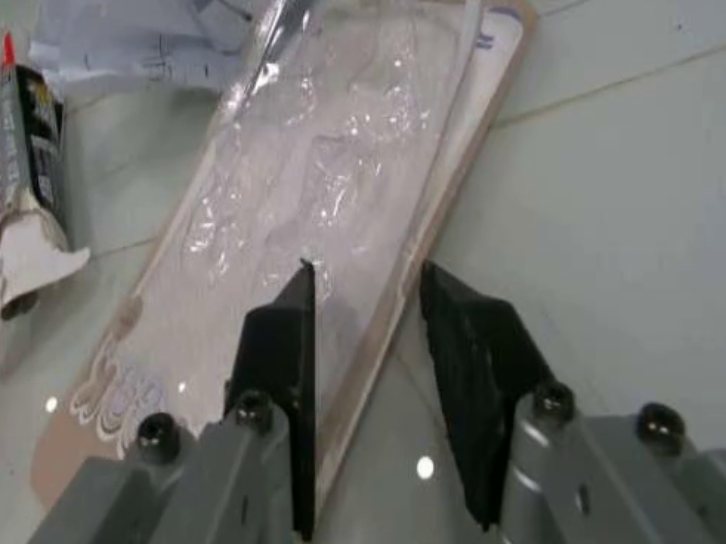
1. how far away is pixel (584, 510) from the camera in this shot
78 millimeters
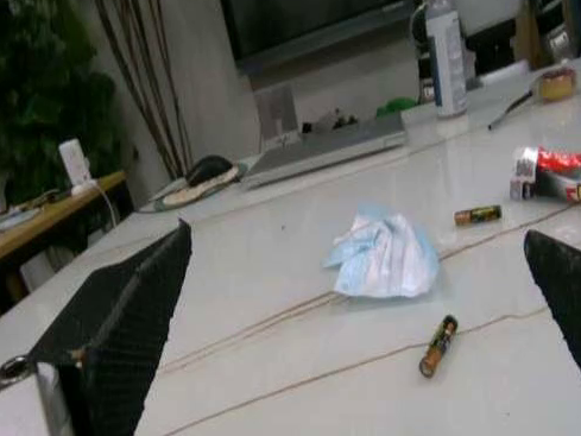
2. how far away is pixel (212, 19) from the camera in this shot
2491 millimeters
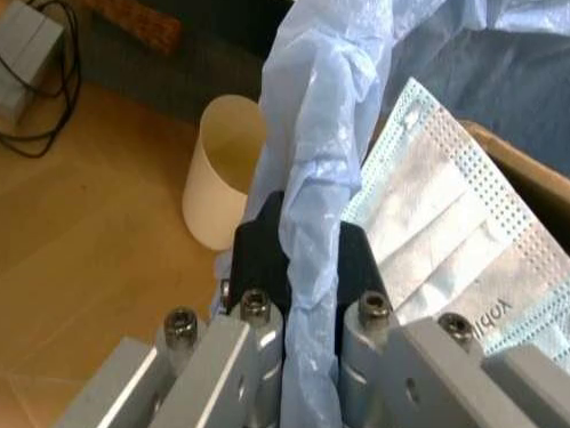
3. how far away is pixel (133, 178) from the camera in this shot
947 millimeters
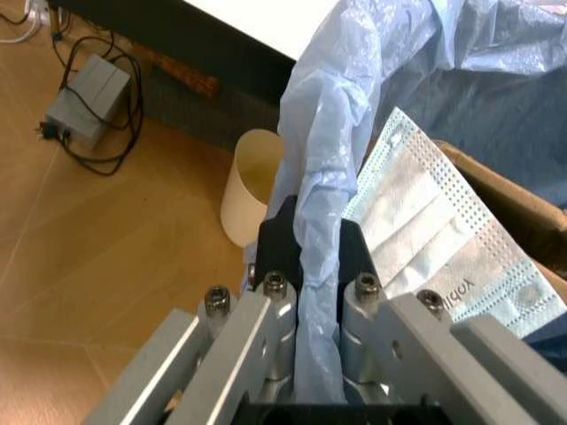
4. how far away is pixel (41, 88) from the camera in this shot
893 millimeters
